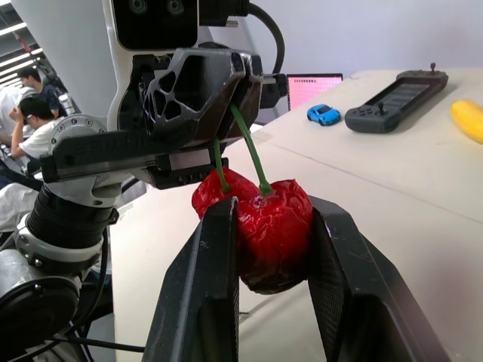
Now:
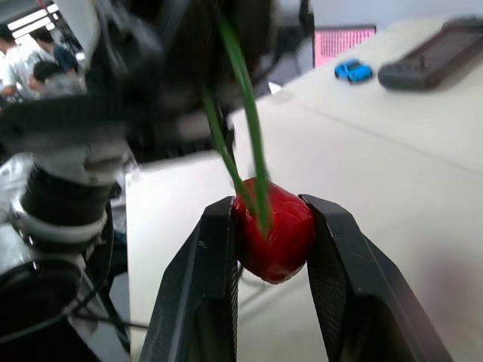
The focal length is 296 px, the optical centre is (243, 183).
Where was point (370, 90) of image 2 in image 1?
[338, 132]
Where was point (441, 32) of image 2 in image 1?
[395, 81]
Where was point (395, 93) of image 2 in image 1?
[360, 134]
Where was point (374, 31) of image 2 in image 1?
[341, 79]
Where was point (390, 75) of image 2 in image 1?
[355, 119]
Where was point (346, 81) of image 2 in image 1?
[317, 123]
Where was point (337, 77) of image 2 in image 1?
[310, 119]
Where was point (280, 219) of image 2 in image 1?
moved
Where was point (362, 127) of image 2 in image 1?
[333, 164]
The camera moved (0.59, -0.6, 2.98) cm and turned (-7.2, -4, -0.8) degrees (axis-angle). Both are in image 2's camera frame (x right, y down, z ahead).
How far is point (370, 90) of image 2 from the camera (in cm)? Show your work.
Same point in image 1: (338, 132)
Lens distortion: small
Without the rotation = (338, 132) rotated by (7.2, 4, 0.8) degrees = (366, 92)
Shift in x = 366 − 370 = -4 px, too small to triangulate
Depth by eye ≈ 50.9 cm
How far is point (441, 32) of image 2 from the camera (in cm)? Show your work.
Same point in image 1: (395, 81)
Lens distortion: small
Without the rotation = (395, 81) rotated by (7.2, 4, 0.8) degrees = (433, 34)
Shift in x = 433 − 441 = -8 px, too small to triangulate
Depth by eye ≈ 50.5 cm
